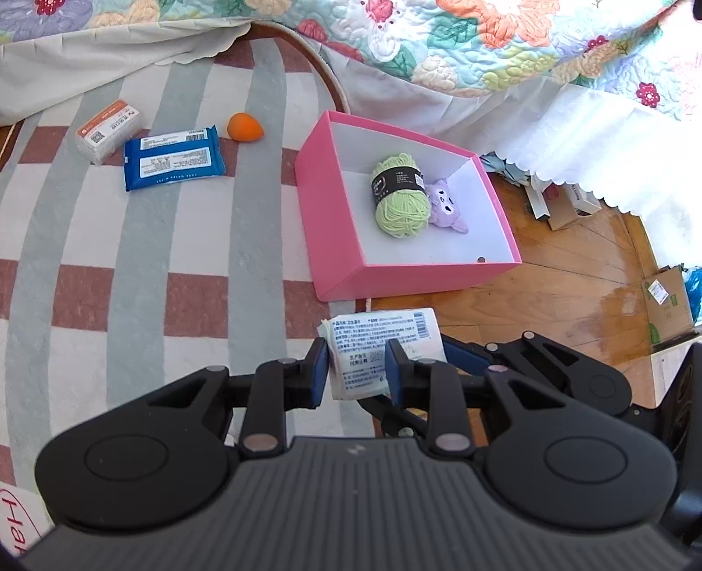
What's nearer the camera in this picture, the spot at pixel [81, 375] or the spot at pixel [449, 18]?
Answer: spot at pixel [81, 375]
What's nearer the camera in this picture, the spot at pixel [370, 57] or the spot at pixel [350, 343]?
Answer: spot at pixel [350, 343]
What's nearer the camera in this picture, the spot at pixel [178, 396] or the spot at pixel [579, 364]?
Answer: spot at pixel [178, 396]
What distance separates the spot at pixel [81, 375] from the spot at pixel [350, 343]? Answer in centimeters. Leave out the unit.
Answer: 28.1
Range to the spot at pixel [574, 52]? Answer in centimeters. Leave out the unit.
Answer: 30.1
